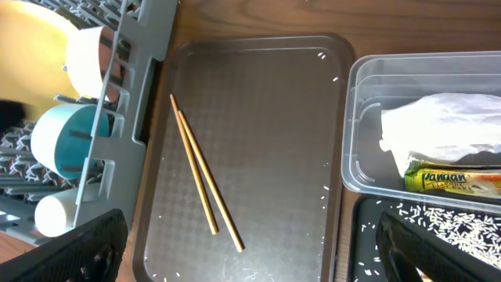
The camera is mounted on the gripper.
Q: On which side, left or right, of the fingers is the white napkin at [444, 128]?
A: right
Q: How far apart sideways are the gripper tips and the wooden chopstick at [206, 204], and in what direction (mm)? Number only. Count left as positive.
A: 64
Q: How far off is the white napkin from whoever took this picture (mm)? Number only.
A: 274
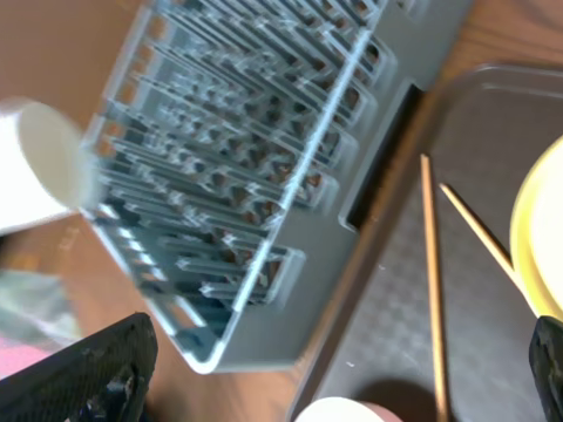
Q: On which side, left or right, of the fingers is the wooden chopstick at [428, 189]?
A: right
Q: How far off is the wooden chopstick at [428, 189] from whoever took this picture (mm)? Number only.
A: 339
